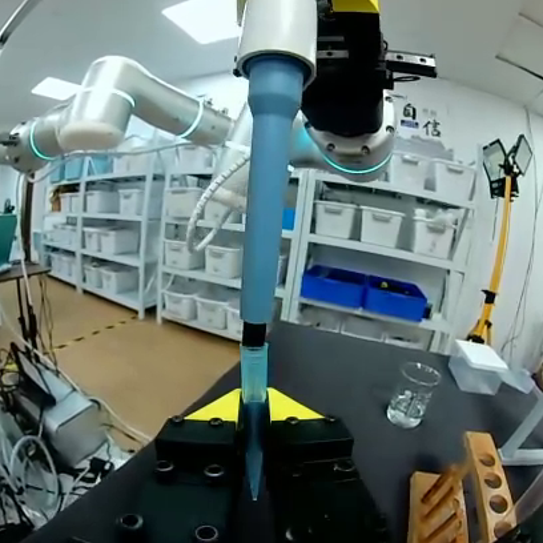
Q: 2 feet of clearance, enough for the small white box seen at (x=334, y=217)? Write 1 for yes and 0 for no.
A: 1
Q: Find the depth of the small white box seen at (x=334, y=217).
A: roughly 5.8 feet
